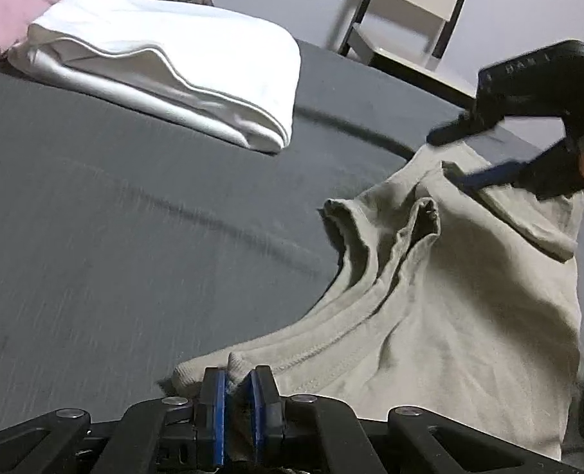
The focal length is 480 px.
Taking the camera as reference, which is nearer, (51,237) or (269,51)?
(51,237)

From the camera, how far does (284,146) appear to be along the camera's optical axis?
345mm

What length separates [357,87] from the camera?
0.573m

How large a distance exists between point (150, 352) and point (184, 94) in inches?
8.10

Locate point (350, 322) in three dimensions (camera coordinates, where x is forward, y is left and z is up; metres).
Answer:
(0.216, -0.027, -0.038)

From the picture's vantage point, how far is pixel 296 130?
400 mm

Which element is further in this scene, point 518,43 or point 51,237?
point 518,43

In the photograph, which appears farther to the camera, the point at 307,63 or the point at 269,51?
the point at 307,63

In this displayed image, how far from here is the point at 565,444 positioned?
230 mm

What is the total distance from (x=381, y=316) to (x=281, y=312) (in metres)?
0.049

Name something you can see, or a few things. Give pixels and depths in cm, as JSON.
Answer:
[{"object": "dark grey bedsheet", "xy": [12, 228], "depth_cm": 19.3}, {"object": "olive-green T-shirt", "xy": [443, 311], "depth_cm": 26.0}, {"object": "folded white garment", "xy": [172, 67], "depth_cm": 31.4}]

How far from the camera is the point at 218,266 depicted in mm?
231

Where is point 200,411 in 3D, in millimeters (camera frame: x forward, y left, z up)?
(106, 21, -41)

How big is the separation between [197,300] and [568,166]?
0.882 feet

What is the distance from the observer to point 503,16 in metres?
1.635

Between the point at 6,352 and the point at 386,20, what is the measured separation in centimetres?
174.8

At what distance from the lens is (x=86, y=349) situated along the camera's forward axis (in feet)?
0.541

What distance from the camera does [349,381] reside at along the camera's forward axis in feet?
0.622
